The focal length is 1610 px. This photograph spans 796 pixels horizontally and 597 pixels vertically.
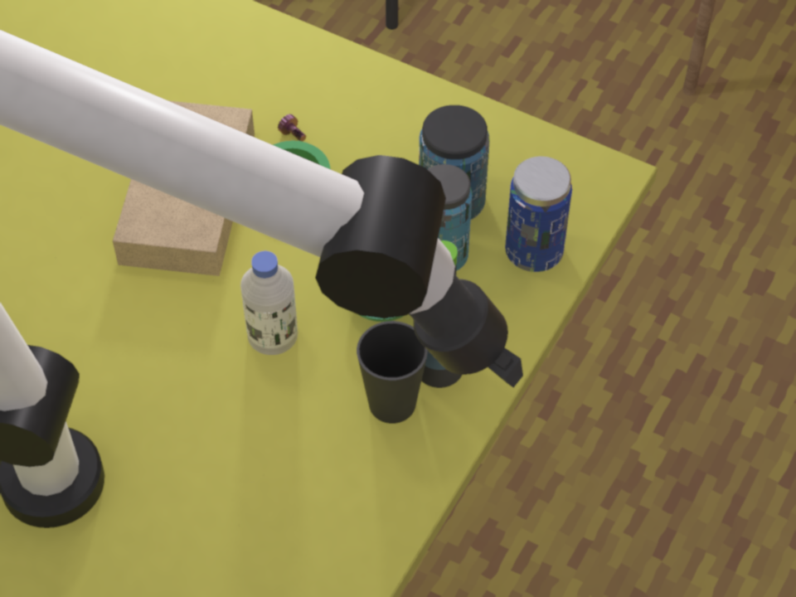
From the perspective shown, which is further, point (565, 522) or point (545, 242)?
point (565, 522)

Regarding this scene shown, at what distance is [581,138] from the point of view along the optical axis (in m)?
2.16

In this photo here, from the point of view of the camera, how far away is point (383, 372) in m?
1.91

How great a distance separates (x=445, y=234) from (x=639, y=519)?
1098mm

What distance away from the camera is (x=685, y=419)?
2998mm

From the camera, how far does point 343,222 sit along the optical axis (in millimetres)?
1267

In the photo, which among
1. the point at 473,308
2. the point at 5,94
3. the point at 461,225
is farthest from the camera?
the point at 461,225

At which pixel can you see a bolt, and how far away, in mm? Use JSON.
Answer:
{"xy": [291, 127], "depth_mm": 2149}

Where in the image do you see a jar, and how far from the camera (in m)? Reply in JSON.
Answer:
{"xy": [538, 214], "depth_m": 1.933}

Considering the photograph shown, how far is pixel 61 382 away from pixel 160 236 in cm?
34.3

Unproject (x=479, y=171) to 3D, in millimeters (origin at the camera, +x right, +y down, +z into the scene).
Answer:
(101, -158, 2005)

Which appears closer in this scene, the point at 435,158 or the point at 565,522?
the point at 435,158

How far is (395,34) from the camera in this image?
357.6 centimetres

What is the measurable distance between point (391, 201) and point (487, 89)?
2.25 meters

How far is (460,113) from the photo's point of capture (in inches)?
78.72

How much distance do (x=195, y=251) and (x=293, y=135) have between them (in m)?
0.26

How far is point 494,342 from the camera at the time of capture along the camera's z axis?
1.42 meters

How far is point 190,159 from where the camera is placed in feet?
4.10

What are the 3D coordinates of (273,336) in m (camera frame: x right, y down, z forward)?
(-0.149, 0.045, 1.929)
